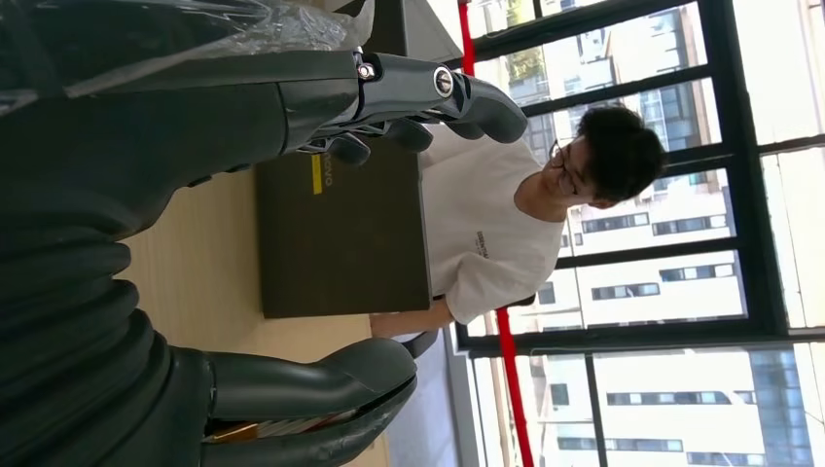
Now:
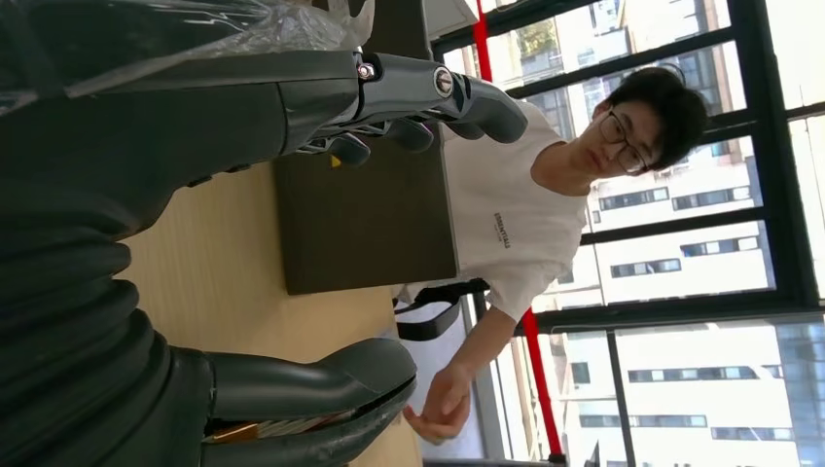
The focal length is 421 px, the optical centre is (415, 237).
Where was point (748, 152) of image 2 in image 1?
[724, 182]
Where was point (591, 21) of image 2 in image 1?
[578, 50]
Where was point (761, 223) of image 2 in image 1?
[735, 252]
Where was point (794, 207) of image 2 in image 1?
[766, 238]
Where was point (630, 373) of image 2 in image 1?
[609, 395]
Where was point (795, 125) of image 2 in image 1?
[767, 159]
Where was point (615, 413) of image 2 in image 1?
[592, 435]
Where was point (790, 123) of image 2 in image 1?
[762, 157]
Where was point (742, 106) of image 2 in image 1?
[718, 139]
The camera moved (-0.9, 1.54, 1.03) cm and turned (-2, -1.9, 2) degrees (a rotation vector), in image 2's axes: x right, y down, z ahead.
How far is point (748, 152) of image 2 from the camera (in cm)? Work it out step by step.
Match in image 1: (724, 182)
Lens distortion: small
Without the rotation = (724, 182) rotated by (2, 1.9, -2) degrees = (745, 154)
Shift in x = 745 − 748 = -3 px, too small to triangulate
Estimated depth ≈ 229.1 cm
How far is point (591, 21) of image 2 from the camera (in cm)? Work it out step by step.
Match in image 1: (578, 50)
Lens distortion: small
Without the rotation = (578, 50) rotated by (2, 1.9, -2) degrees = (590, 23)
Shift in y = 23 − 21 = 2 px, too small to triangulate
Estimated depth ≈ 250.5 cm
